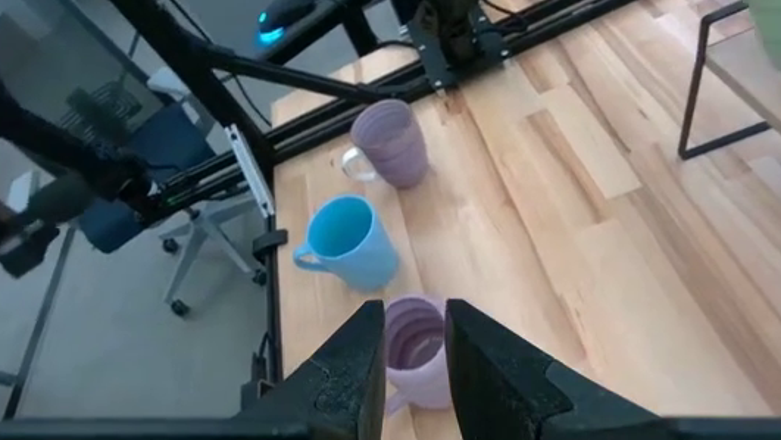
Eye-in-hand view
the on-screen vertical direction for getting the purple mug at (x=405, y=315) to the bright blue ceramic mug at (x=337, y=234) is up
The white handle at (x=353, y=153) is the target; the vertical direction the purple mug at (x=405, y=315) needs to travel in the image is up.
